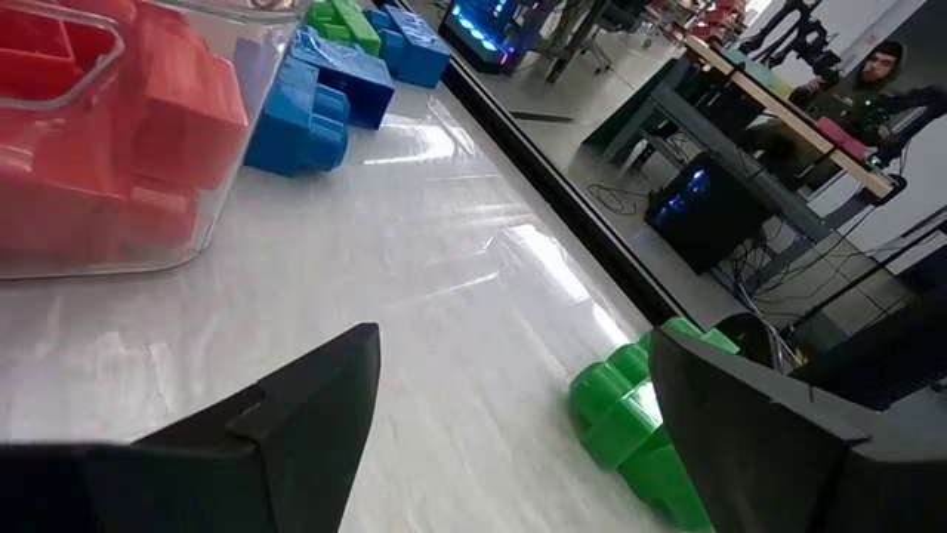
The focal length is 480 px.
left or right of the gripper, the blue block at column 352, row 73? Confirmed: left.
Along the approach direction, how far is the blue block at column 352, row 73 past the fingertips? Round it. 8 inches ahead.
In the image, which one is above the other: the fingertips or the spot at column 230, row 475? In the image, the fingertips are above the spot at column 230, row 475.
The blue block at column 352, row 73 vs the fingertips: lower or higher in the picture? In the picture, the blue block at column 352, row 73 appears higher than the fingertips.
